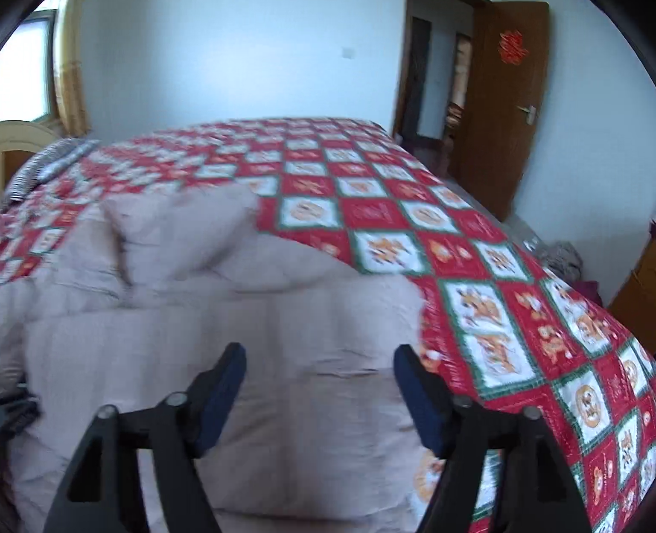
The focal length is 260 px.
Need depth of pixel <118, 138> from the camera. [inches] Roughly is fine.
61 inches

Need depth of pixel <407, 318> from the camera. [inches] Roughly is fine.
7 inches

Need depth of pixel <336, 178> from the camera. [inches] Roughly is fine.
19 inches

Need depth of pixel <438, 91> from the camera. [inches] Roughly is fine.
119 inches

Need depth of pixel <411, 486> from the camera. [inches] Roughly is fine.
4 inches

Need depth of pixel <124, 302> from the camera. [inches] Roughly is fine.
8 inches

